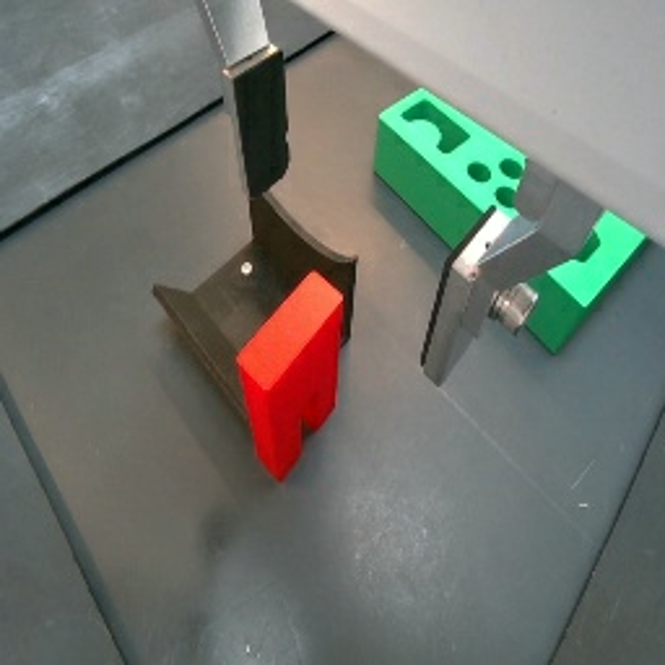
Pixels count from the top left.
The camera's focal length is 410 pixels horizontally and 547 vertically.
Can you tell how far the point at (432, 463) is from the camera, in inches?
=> Roughly 11.7 in
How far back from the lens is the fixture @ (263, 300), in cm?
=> Roughly 35.1 cm
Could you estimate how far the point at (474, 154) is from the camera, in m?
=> Roughly 0.375 m
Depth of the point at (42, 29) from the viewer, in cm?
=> Roughly 40.0 cm
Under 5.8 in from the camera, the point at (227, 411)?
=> No
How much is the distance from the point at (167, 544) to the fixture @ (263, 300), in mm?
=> Roughly 160 mm
